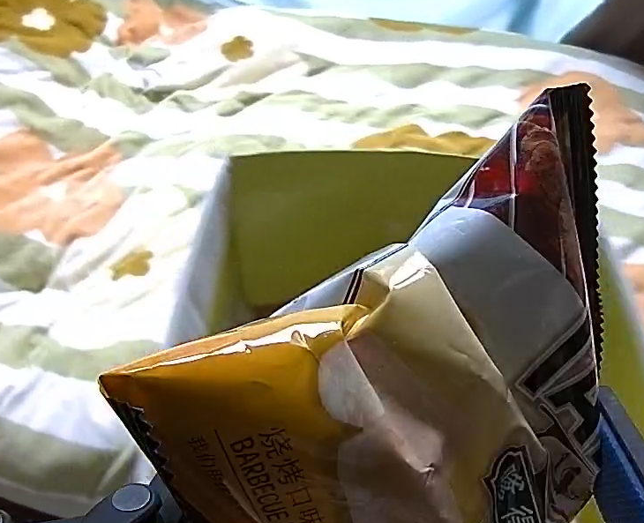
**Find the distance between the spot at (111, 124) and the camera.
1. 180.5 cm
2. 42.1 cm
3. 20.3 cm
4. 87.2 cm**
4

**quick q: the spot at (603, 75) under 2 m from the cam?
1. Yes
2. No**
1

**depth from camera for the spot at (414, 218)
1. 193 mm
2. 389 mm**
2

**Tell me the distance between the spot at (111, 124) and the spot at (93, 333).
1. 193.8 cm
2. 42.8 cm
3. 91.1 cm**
2

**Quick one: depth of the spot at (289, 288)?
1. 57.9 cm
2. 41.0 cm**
2

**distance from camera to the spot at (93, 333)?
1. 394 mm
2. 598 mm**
2

